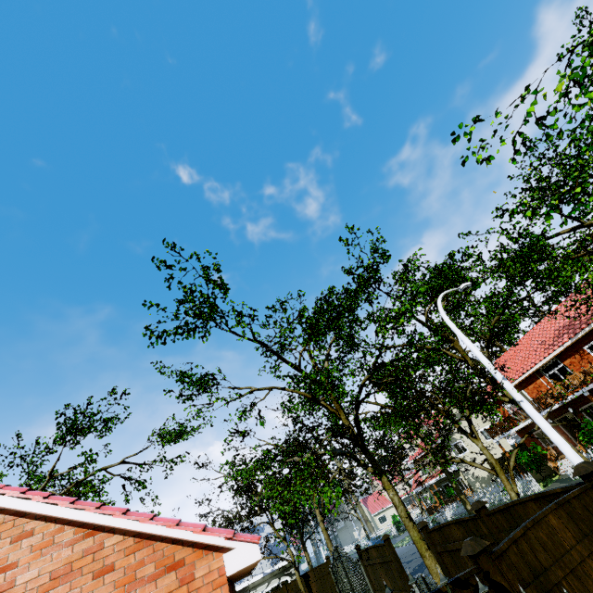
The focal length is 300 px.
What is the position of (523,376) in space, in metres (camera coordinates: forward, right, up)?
(25.39, 19.48, -6.86)

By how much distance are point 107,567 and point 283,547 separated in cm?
1987

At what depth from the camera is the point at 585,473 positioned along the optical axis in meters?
4.57

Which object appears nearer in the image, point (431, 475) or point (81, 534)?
point (81, 534)

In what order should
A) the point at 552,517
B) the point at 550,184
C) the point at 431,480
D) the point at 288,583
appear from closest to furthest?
1. the point at 552,517
2. the point at 550,184
3. the point at 288,583
4. the point at 431,480

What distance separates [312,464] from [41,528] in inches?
441

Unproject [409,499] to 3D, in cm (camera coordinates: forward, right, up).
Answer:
(7169, 2722, -4917)

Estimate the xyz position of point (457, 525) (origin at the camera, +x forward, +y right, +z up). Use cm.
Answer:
(756, 410, -585)

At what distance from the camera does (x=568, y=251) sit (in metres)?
9.85

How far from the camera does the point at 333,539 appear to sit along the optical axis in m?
77.8

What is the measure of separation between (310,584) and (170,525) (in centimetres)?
1828

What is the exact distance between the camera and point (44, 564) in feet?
16.3

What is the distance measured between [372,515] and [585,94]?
76.8 metres

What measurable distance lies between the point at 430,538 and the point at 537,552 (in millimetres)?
6099

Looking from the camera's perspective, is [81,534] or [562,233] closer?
[81,534]

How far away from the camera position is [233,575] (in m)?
5.91

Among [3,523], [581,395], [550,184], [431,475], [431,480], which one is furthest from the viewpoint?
[431,475]

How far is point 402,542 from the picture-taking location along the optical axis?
108ft

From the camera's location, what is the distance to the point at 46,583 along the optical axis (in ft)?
15.9

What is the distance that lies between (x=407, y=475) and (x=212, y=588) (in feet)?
252

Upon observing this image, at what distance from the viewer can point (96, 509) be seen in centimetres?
540

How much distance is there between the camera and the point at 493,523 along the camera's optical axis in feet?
21.4

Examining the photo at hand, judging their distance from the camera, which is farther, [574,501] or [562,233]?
[562,233]
